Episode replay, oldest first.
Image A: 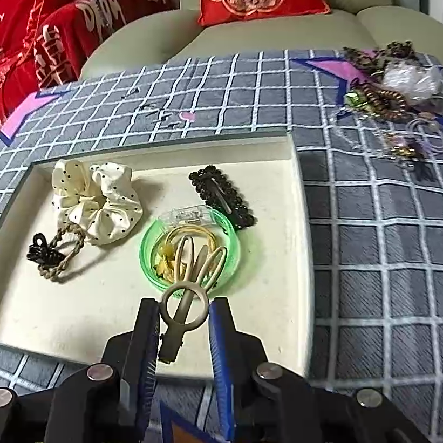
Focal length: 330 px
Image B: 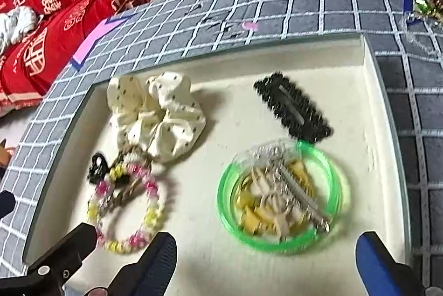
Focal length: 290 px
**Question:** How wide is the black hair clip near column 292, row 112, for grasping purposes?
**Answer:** 3.0 cm or so.

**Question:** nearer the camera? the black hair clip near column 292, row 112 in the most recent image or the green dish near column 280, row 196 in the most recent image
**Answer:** It looks like the green dish is nearer.

